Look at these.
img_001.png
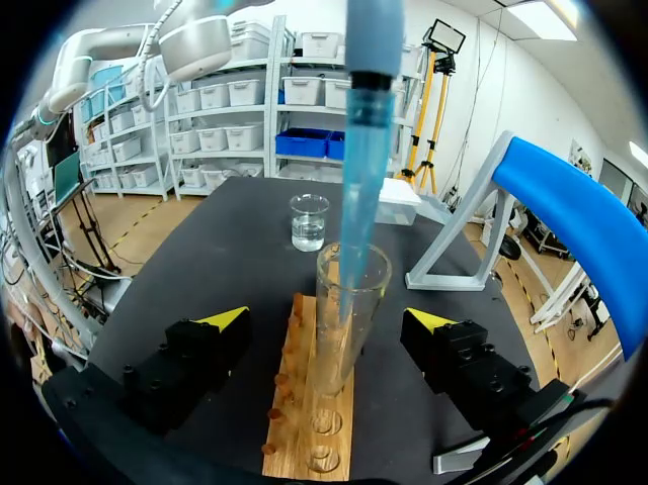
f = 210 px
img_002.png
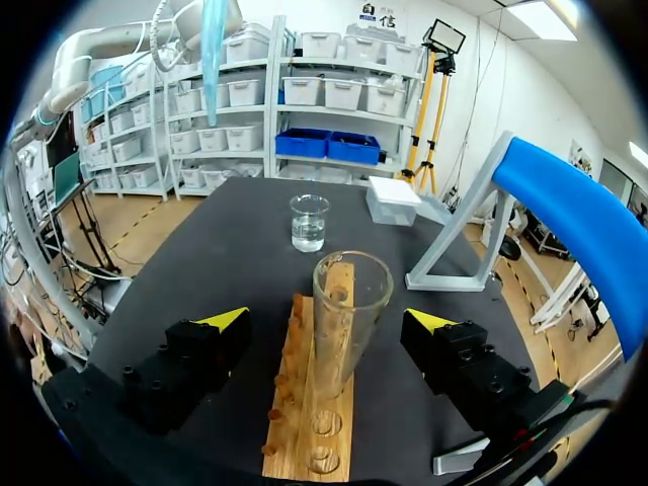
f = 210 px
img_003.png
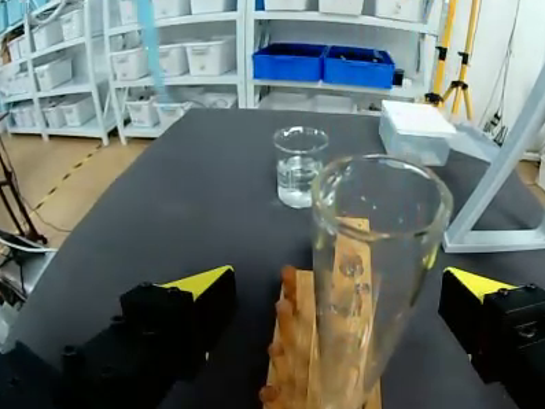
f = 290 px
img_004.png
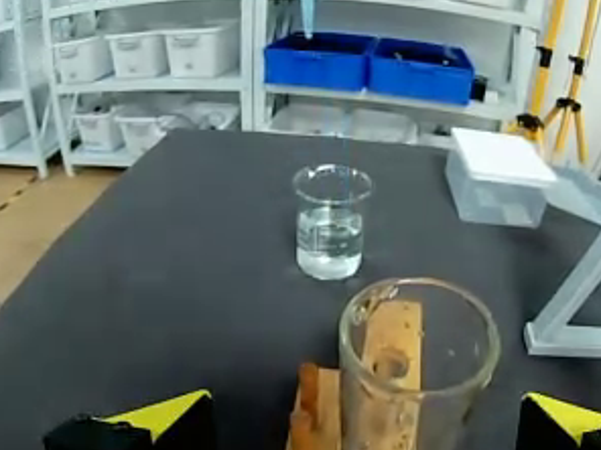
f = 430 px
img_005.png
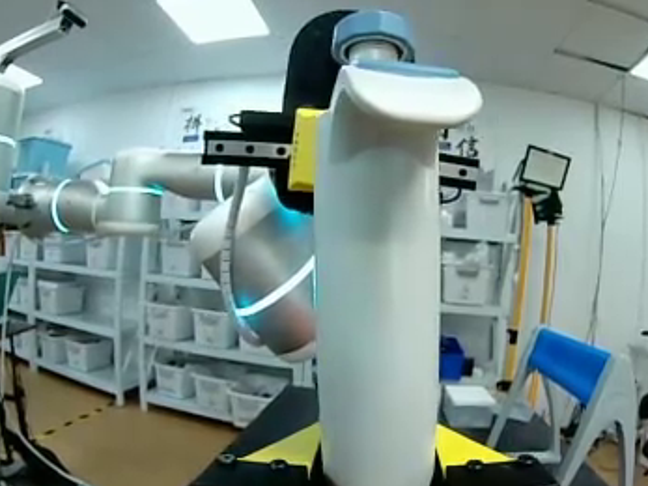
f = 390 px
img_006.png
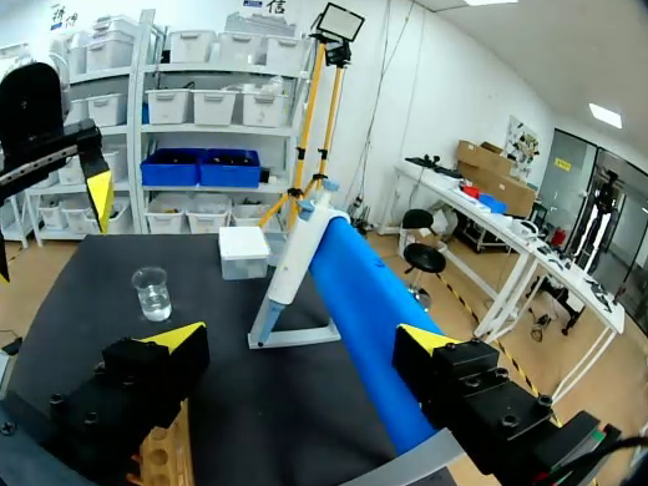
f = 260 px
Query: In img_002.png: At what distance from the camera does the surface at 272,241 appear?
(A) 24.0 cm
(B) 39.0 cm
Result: (B) 39.0 cm
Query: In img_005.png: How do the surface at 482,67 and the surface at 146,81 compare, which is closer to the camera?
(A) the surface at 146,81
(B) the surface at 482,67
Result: (B) the surface at 482,67
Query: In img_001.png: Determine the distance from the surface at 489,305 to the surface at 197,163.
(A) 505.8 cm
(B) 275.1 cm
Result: (B) 275.1 cm
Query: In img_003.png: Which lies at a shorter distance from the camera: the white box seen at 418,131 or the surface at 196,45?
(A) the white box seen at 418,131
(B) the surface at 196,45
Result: (A) the white box seen at 418,131
